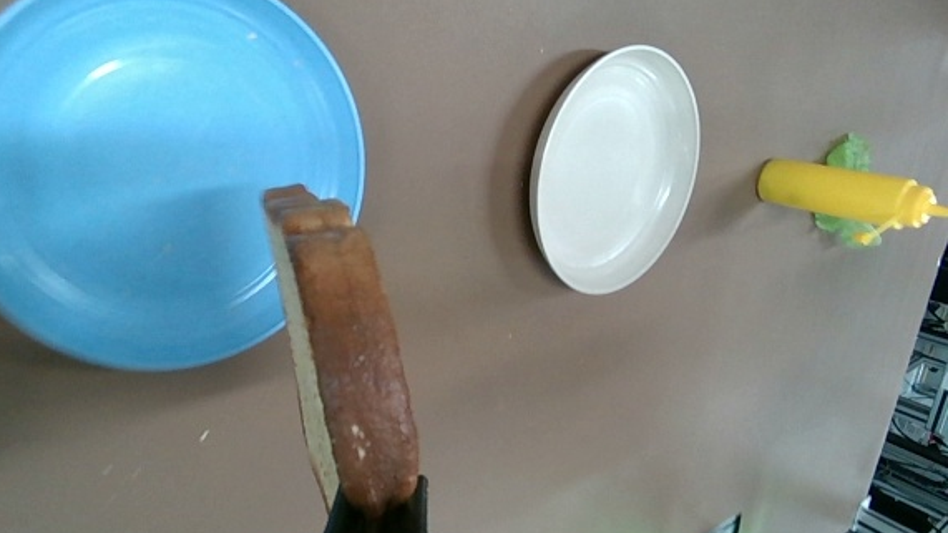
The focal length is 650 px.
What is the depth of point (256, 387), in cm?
40.3
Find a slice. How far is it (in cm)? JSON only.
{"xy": [359, 429], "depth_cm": 13.5}
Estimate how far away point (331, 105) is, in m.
0.366
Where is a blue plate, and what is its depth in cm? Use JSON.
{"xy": [120, 120], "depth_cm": 30.9}
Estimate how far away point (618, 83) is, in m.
0.505
